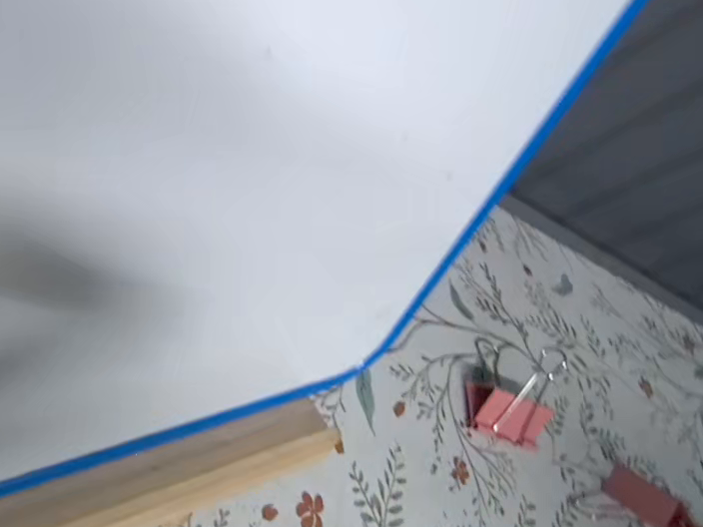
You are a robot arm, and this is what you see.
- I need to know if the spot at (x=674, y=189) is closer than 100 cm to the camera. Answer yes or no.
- yes
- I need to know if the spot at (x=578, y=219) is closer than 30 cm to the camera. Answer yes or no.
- no
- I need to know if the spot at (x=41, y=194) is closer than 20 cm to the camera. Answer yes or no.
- yes
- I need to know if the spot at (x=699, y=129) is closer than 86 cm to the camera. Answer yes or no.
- yes
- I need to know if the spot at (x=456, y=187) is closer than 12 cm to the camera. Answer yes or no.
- no
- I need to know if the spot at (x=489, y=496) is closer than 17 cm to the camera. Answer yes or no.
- no
